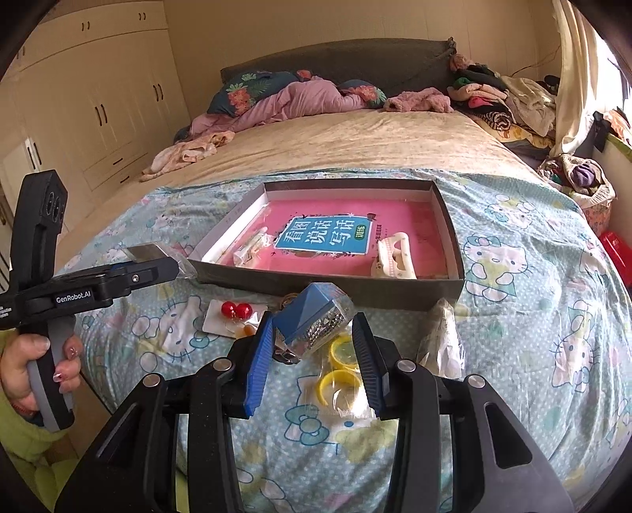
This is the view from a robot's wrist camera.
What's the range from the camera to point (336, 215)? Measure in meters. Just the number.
0.358
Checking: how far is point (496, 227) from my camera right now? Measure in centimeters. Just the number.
27.8
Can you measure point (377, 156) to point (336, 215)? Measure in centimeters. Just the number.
32.2
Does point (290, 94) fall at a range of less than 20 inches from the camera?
No
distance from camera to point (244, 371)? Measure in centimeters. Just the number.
7.4
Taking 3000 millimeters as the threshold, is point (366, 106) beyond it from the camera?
No
